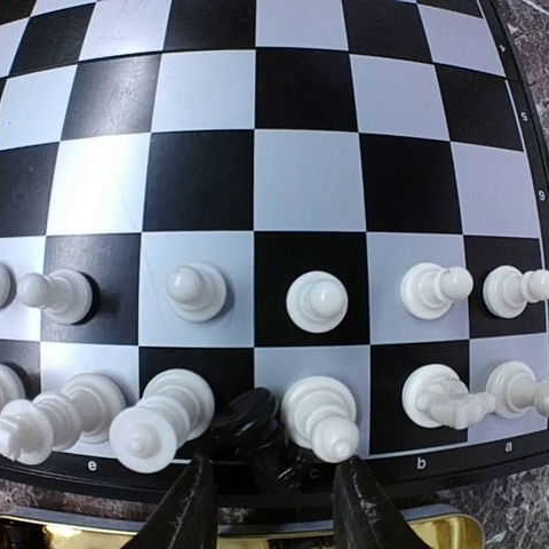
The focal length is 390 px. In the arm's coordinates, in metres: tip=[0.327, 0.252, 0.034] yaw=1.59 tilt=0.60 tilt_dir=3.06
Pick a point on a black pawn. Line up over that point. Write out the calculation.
Black pawn: pixel (247, 423)
Going straight down, the gripper lands at: (275, 474)
Gap right in the image ≈ -0.007 m
Gap up in the image ≈ 0.017 m
Image right, in the arm's axes = (cos(yaw), sin(yaw)) = (cos(1.59), sin(1.59)) = (-0.019, 1.000)
Image up, in the arm's axes = (-sin(yaw), cos(yaw)) = (-1.000, -0.019)
Move = gap right × image right + gap up × image up = -0.007 × (-0.019, 1.000) + 0.017 × (-1.000, -0.019) = (-0.017, -0.007) m
Goal = tip + move = (0.327, 0.252) + (-0.017, -0.007) = (0.310, 0.245) m
Distance to move = √((-0.017)² + (-0.007)²) = 0.018 m
Already lined up (within 0.02 m)? 0.018 < 0.02, so yes
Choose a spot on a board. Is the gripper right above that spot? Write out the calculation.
Board: pixel (120, 142)
Going straight down, the gripper lands at: (275, 474)
Gap right in the image ≈ -0.046 m
Gap up in the image ≈ 0.094 m
Image right, in the arm's axes = (cos(yaw), sin(yaw)) = (cos(1.59), sin(1.59)) = (-0.019, 1.000)
Image up, in the arm's axes = (-sin(yaw), cos(yaw)) = (-1.000, -0.019)
Move = gap right × image right + gap up × image up = -0.046 × (-0.019, 1.000) + 0.094 × (-1.000, -0.019) = (-0.093, -0.048) m
Goal = tip + move = (0.327, 0.252) + (-0.093, -0.048) = (0.234, 0.204) m
Distance to move = √((-0.093)² + (-0.048)²) = 0.105 m
Lined up (within 0.02 m)? 0.105 ≥ 0.02, so no
